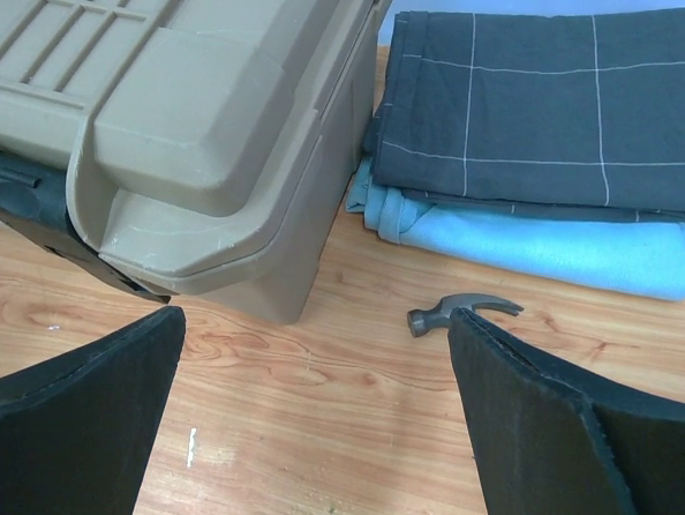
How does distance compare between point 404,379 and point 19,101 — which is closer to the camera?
point 19,101

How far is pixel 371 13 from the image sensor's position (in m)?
0.245

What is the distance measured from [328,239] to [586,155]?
0.206 metres

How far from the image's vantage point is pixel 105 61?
177mm

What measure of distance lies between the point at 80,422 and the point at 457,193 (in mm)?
292

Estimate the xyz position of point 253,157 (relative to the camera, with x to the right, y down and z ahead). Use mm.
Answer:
(-36, -40, 181)

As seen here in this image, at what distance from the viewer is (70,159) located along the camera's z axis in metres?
0.166

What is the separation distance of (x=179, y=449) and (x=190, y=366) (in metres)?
0.059

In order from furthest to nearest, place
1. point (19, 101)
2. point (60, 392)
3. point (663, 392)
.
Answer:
point (663, 392) → point (19, 101) → point (60, 392)

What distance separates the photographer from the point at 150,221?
0.182 metres

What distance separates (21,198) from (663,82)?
421mm

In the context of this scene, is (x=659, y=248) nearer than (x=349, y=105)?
No

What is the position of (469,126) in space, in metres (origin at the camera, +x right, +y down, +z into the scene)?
(0.100, -0.103, 0.353)

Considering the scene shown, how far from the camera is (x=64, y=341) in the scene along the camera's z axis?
35.3cm

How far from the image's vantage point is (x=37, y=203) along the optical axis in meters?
0.172

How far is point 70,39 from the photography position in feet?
0.596

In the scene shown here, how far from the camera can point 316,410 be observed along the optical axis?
321 mm

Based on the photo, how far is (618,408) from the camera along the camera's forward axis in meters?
0.068

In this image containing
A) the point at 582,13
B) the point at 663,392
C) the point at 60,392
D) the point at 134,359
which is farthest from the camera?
the point at 582,13

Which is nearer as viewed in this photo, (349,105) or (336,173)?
(349,105)

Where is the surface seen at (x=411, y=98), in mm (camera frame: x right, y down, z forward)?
(55, -127, 361)

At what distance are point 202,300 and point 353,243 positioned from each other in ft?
0.432

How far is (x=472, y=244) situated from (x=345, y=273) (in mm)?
101
